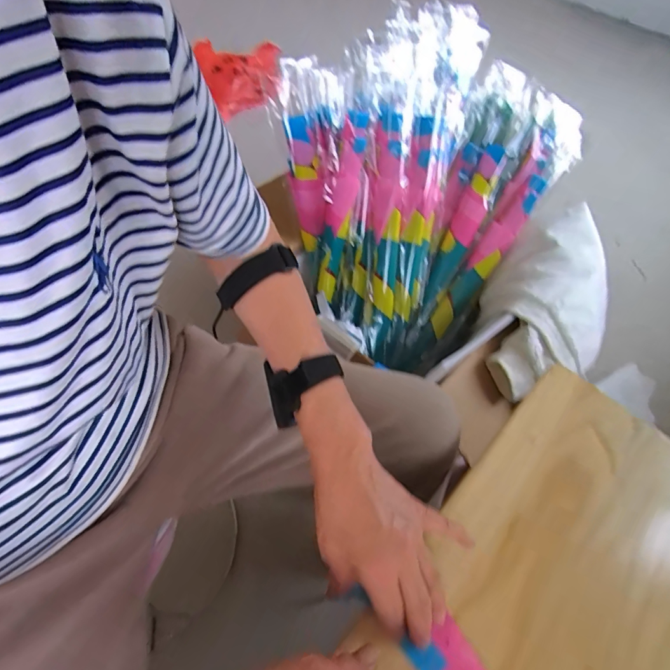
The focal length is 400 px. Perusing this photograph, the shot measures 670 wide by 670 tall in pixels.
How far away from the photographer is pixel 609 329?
1174mm

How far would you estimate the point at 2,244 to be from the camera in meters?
0.170

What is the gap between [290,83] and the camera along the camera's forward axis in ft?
2.345

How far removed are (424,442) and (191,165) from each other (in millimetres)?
375

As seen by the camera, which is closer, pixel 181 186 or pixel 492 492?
pixel 181 186

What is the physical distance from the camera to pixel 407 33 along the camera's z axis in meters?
0.793

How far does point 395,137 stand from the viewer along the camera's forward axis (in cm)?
77.4

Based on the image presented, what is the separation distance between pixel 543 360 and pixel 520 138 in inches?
18.47

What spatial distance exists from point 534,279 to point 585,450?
1.267ft

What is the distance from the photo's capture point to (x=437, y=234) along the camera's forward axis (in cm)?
84.9

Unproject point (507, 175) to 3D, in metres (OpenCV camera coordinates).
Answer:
(0.356, -0.330, 0.838)

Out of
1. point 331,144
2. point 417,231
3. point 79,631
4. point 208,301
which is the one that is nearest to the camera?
point 79,631

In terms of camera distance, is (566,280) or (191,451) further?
(566,280)

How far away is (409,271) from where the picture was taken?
851 mm

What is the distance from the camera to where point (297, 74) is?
718mm

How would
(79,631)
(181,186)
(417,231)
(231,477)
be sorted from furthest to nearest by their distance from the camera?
(417,231) > (231,477) > (79,631) > (181,186)

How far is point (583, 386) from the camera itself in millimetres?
487

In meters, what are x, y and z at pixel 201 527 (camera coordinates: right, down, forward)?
(-0.222, 0.320, 0.660)

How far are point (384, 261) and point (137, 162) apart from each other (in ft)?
2.134

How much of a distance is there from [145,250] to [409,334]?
0.685m

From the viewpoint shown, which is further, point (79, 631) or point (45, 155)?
point (79, 631)

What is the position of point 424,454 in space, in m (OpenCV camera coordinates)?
(0.105, 0.140, 0.469)

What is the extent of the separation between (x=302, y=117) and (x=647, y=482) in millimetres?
745
